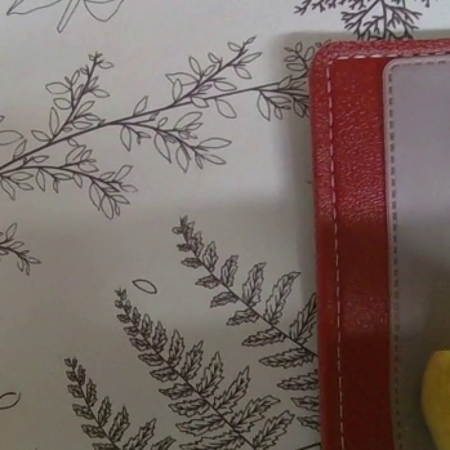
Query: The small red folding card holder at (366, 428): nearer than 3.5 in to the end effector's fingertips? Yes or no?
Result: yes
